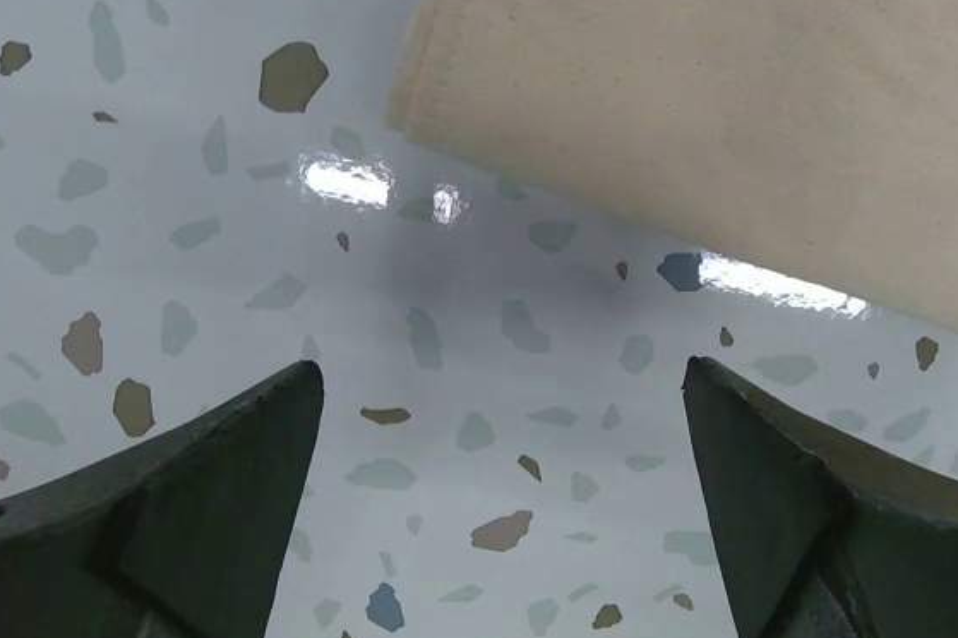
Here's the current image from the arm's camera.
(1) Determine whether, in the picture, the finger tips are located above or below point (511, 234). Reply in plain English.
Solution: In the picture, the finger tips are below point (511, 234).
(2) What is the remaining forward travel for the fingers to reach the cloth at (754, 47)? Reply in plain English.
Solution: Around 5.5 cm forward.
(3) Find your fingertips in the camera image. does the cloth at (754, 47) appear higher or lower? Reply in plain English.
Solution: In the camera image, the cloth at (754, 47) appears higher than the fingertips.
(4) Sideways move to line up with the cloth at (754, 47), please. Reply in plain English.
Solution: Best guess: 5.7 cm right.
